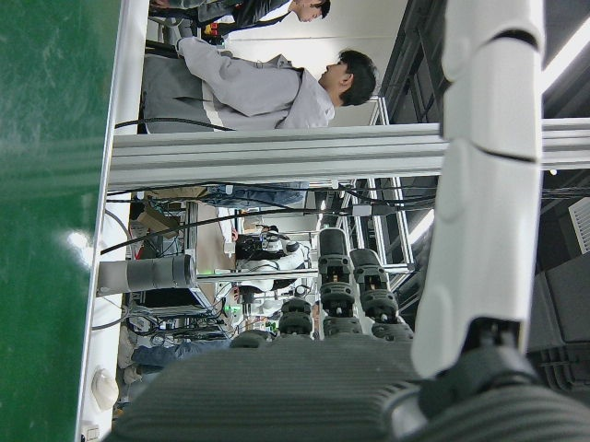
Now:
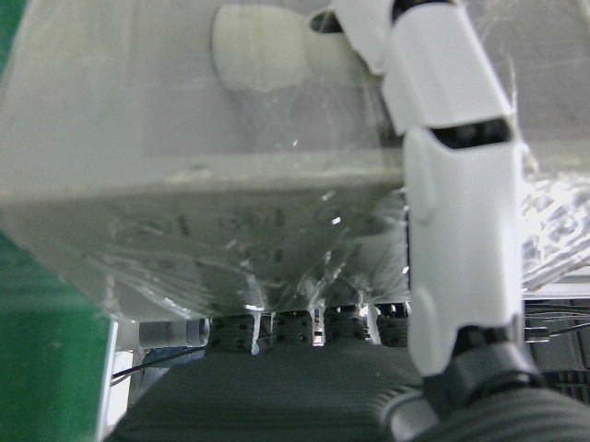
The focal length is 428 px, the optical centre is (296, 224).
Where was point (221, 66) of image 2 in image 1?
out of view
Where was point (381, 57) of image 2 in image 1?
moved
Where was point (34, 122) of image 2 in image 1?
out of view
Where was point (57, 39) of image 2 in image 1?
out of view
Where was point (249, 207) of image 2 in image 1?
out of view
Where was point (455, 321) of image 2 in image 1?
moved
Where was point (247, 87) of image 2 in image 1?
out of view
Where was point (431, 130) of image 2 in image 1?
moved
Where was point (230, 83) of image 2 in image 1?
out of view
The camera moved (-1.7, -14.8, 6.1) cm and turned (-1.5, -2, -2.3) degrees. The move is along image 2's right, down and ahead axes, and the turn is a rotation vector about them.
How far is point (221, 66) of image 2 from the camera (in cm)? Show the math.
Same point in image 1: out of view, so can't triangulate
Estimated depth ≈ 9.6 cm
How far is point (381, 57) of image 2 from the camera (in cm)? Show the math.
Same point in image 1: it moved, so can't triangulate
Estimated depth ≈ 8.5 cm
